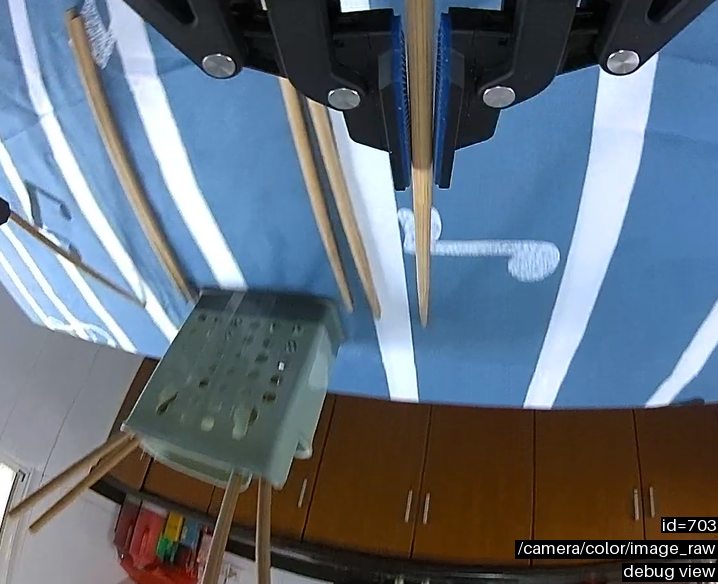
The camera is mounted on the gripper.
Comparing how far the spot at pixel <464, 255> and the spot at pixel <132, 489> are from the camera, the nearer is the spot at pixel <464, 255>.
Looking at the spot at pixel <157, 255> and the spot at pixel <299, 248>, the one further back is the spot at pixel <157, 255>.
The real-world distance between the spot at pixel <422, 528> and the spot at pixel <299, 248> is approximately 1.170 m.
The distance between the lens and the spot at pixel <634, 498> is 0.941 m.
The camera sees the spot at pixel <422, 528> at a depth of 1.112 m.
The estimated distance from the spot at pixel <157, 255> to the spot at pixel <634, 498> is 1.393 m.
